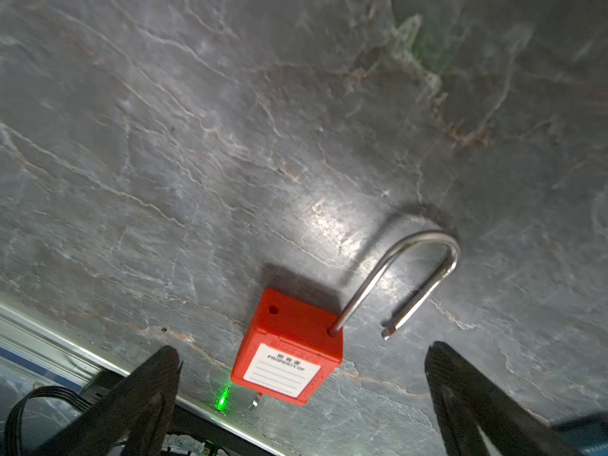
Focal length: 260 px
Operator: Teleop check — nudging the hand 10cm forward, would it still be short of the key near (256,402)?
Robot: no
Operator: How much should the claw move across and up or down to aim at the key near (256,402)?
Robot: Go 3.1cm to the left and 10.2cm down.
Operator: Along the approach vector, what's the offset from the TCP to the red padlock near (288,359)?
Robot: Roughly 0.8cm.
Operator: Could you tell me how far to the left or right the red padlock near (288,359) is from the fingers?
Robot: That's 0.5cm to the left.
